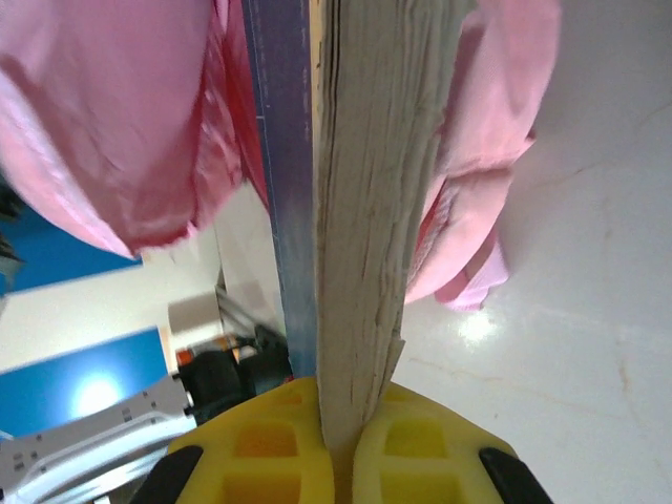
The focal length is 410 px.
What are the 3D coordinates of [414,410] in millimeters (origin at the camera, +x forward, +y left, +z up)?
(75, -15, -29)

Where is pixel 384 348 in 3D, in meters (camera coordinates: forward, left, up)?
(0.067, -0.008, -0.016)

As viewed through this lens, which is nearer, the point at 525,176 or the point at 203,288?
the point at 525,176

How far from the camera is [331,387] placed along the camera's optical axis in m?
0.067

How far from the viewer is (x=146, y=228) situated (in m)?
0.264

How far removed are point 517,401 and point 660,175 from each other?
0.163 metres

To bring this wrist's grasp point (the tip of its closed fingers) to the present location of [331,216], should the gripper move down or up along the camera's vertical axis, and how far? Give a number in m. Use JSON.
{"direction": "up", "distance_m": 0.039}

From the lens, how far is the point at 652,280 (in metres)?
0.190

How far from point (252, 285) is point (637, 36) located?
572 mm

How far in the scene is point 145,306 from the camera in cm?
77.6

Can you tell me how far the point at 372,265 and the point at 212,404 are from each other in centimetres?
49.7

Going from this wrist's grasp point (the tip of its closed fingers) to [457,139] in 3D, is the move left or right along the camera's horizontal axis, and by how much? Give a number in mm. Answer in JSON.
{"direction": "right", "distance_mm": 58}

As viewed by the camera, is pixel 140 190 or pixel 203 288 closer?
pixel 140 190

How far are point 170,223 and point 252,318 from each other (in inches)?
17.27

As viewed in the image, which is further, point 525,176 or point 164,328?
point 164,328

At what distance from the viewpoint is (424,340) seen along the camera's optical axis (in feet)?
1.102

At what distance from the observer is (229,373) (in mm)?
528

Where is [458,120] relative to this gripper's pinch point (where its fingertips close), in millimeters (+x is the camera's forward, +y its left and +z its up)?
(101, -58, 96)

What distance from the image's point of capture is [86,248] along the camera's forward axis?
2.312 feet

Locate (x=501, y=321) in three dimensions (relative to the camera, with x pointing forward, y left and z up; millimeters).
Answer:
(268, -109, -46)

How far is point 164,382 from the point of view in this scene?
19.75 inches

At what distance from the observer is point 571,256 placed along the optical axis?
0.220m

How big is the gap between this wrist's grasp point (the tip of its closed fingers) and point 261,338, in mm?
570

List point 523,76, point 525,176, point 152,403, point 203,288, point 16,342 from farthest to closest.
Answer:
point 203,288 > point 16,342 > point 152,403 > point 525,176 > point 523,76

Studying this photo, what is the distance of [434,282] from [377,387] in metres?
0.191

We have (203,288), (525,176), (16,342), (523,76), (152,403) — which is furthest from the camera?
(203,288)

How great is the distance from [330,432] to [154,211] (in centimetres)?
24.0
